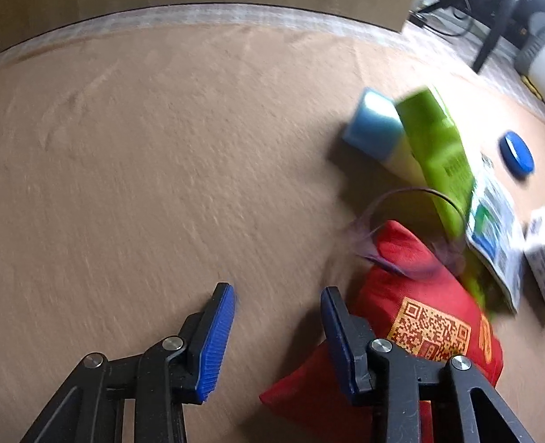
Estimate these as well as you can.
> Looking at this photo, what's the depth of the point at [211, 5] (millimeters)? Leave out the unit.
216
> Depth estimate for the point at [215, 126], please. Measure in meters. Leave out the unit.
0.159
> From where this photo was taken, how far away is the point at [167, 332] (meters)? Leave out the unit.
0.117
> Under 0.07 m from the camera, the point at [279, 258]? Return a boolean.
False
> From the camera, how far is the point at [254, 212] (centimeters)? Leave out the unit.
14.3
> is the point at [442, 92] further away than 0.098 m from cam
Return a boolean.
True
